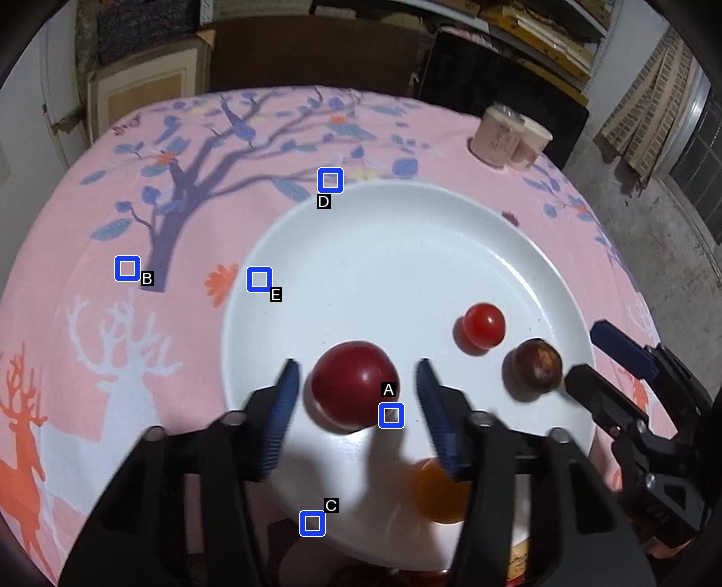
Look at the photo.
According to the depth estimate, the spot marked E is 5.6 inches from the camera.
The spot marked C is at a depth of 3.2 inches.
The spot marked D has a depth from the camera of 9.7 inches.
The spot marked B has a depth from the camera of 6.2 inches.
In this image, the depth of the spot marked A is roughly 5.6 inches.
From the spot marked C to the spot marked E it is 4.7 inches.
